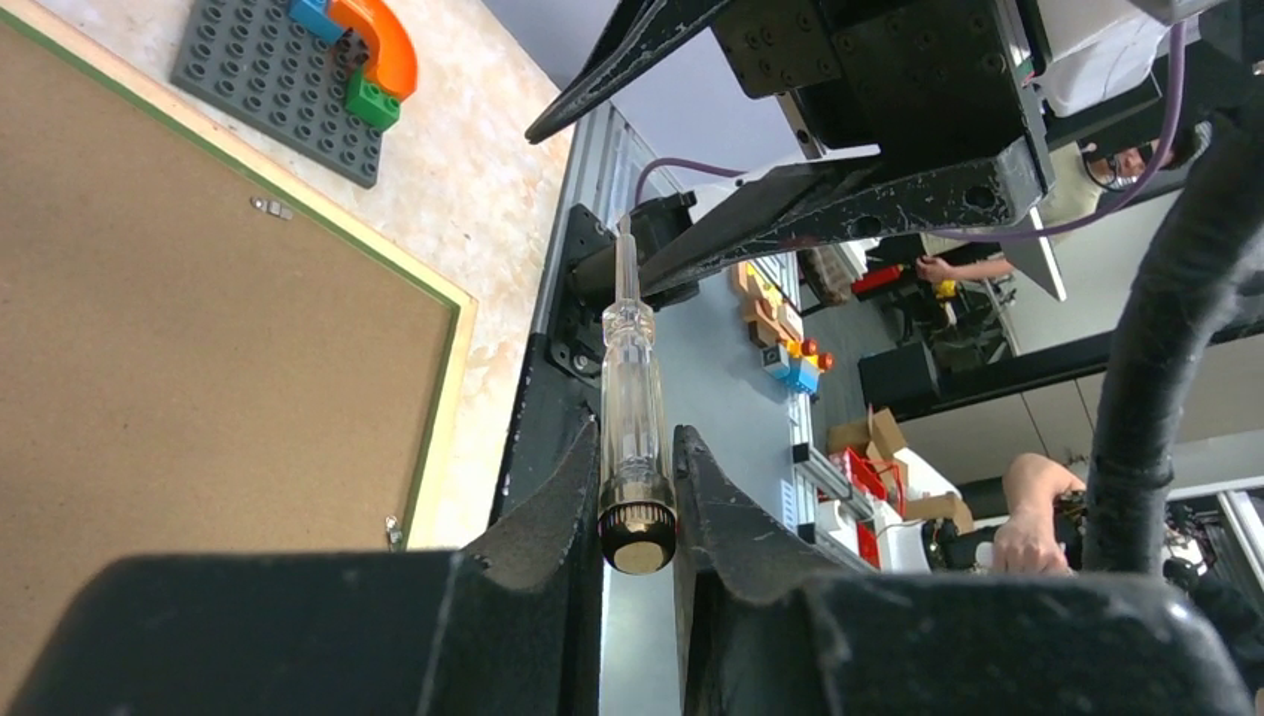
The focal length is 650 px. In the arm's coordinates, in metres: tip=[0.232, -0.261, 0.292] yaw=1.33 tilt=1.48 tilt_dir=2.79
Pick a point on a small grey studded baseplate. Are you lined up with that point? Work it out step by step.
Small grey studded baseplate: pixel (257, 67)
Spot straight below the gripper: (194, 597)
Gap right in the picture ≈ -0.072 m (measured parallel to the ground, though from here the point appears right of the landing spot)
Gap up in the picture ≈ 0.312 m
Picture right, in the arm's axes = (cos(yaw), sin(yaw)) = (cos(1.33), sin(1.33)) = (0.238, 0.971)
Picture up, in the arm's axes = (-sin(yaw), cos(yaw)) = (-0.971, 0.238)
Move = gap right × picture right + gap up × picture up = -0.072 × (0.238, 0.971) + 0.312 × (-0.971, 0.238) = (-0.320, 0.004) m
Target = tip + move = (0.232, -0.261) + (-0.320, 0.004) = (-0.088, -0.257) m
Distance to move = √((-0.320)² + 0.004²) = 0.320 m
Lined up (within 0.02 m)? 0.320 ≥ 0.02, so no
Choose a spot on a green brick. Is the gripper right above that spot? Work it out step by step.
Green brick: pixel (370, 103)
Spot straight below the gripper: (194, 597)
Gap right in the picture ≈ -0.006 m (measured parallel to the ground, though from here the point appears right of the landing spot)
Gap up in the picture ≈ 0.334 m
Picture right, in the arm's axes = (cos(yaw), sin(yaw)) = (cos(1.33), sin(1.33)) = (0.238, 0.971)
Picture up, in the arm's axes = (-sin(yaw), cos(yaw)) = (-0.971, 0.238)
Move = gap right × picture right + gap up × picture up = -0.006 × (0.238, 0.971) + 0.334 × (-0.971, 0.238) = (-0.326, 0.074) m
Target = tip + move = (0.232, -0.261) + (-0.326, 0.074) = (-0.094, -0.187) m
Distance to move = √((-0.326)² + 0.074²) = 0.334 m
Lined up (within 0.02 m)? 0.334 ≥ 0.02, so no
